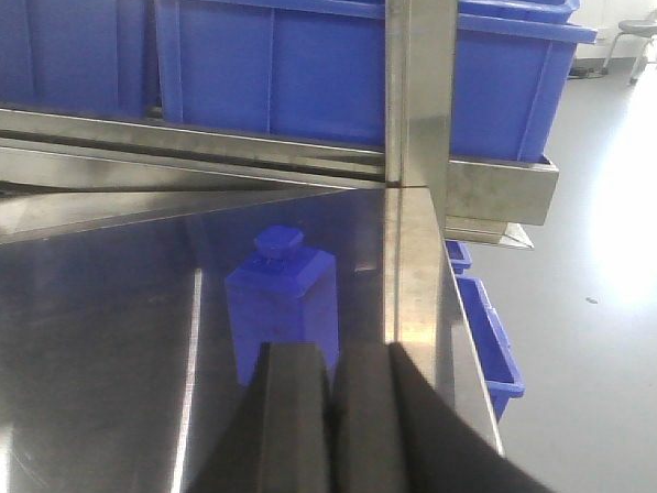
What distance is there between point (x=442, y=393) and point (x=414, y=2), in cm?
About 35.6 centimeters.

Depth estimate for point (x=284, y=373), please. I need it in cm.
About 10.1 centimeters.

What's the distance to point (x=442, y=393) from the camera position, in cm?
About 29.7 centimeters.

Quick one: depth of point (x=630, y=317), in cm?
About 157.1 centimeters.

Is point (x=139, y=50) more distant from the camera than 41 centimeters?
Yes.

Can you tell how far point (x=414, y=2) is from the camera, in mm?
About 488 millimeters.

